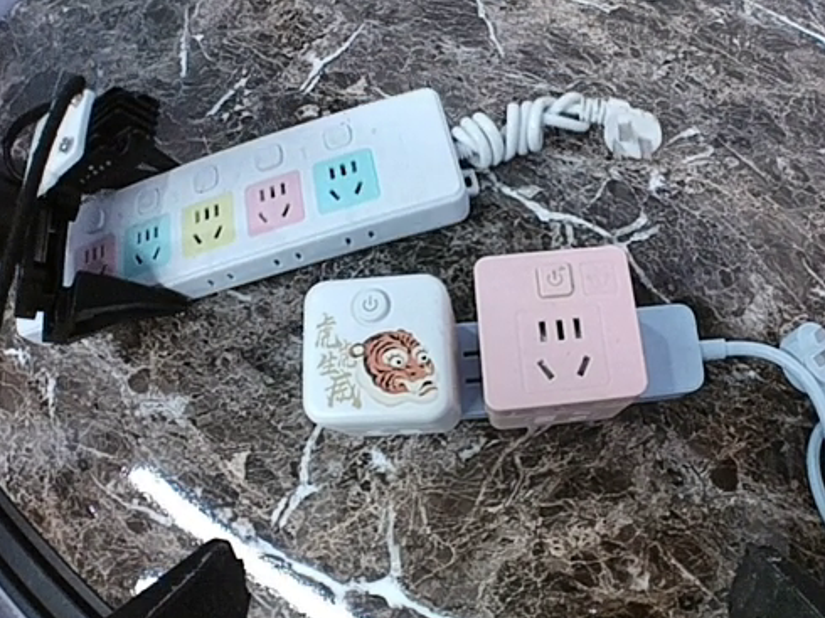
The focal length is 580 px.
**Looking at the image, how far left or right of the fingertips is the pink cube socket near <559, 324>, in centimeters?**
2.5 cm to the right

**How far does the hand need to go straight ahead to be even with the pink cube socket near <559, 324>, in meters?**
0.121 m

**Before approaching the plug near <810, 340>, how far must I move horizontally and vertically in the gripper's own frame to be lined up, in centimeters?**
16.4 cm to the right and 5.0 cm down

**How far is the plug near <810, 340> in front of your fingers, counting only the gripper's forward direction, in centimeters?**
16.7 cm

